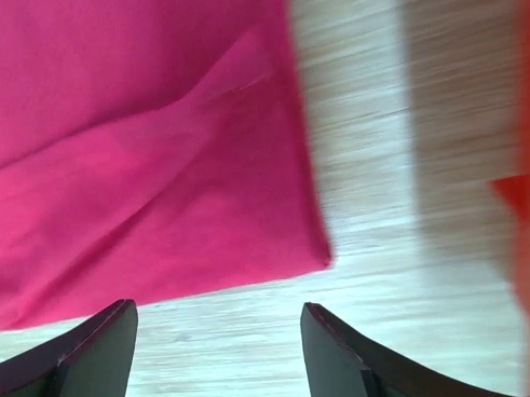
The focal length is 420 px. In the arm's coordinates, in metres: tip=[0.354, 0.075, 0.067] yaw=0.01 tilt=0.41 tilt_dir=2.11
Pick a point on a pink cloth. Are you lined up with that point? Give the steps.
Pink cloth: at (84, 154)
Going straight down, the gripper lands at: (242, 240)
Offset right in the image ≈ -0.072 m
Offset up in the image ≈ 0.037 m
Image right, in the arm's axes = (cos(yaw), sin(yaw)) = (cos(0.01), sin(0.01)) = (1.000, 0.010)
Image up, in the arm's axes = (-sin(yaw), cos(yaw)) = (-0.010, 1.000)
Move = offset right · image right + offset up · image up = -0.072 · (1.000, 0.010) + 0.037 · (-0.010, 1.000) = (-0.072, 0.036) m
Target = tip + move = (0.354, 0.075) + (-0.072, 0.036) = (0.282, 0.111) m
Distance to move = √((-0.072)² + 0.036²) = 0.080 m
Lined up (within 0.02 m)? 0.080 ≥ 0.02, so no
